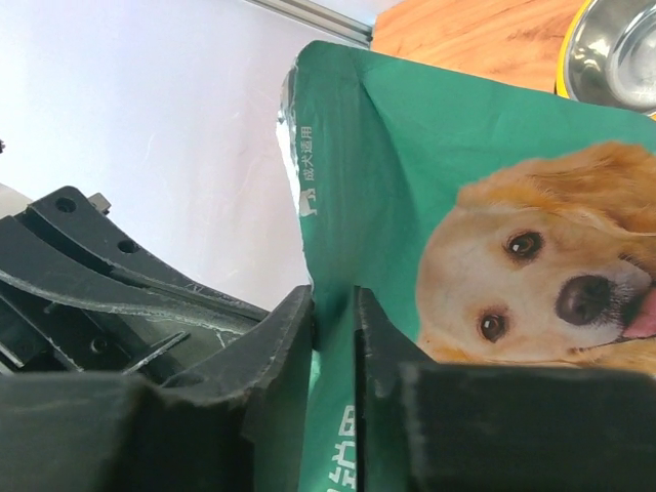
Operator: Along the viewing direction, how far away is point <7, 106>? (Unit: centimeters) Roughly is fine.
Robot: about 66 centimetres
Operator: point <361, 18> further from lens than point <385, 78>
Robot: yes
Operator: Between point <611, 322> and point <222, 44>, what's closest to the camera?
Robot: point <611, 322>
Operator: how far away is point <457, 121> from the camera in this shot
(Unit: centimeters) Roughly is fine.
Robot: about 15 centimetres
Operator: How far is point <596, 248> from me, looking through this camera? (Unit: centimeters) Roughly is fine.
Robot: about 16 centimetres
